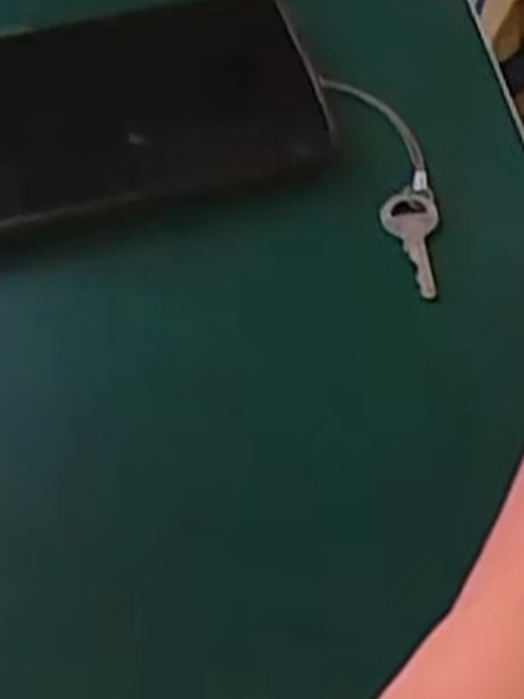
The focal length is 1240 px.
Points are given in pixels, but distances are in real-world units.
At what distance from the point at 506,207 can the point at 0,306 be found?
160mm

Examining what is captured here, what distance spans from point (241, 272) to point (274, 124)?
0.05m

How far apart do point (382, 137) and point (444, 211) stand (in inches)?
1.24

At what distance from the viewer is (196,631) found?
14.06 inches

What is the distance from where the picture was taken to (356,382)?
0.39m

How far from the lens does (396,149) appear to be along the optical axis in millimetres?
406

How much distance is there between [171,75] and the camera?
40.8cm

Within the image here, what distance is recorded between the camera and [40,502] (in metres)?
0.36

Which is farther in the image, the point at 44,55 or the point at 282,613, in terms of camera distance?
the point at 44,55

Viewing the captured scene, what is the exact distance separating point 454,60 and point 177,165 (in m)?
0.10

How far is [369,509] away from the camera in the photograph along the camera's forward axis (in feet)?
1.22

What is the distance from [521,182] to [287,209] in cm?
7.3

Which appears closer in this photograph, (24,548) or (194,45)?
(24,548)

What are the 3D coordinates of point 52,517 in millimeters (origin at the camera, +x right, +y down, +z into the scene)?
(-62, 50, 364)

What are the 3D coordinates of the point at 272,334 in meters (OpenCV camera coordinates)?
(0.003, -0.004, 0.393)

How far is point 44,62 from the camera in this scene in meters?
0.41

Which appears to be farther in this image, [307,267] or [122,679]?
[307,267]

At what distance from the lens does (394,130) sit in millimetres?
410

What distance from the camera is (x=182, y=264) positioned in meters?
0.40

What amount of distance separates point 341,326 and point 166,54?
0.342ft

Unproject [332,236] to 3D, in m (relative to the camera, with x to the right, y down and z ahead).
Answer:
(0.022, -0.035, 0.398)
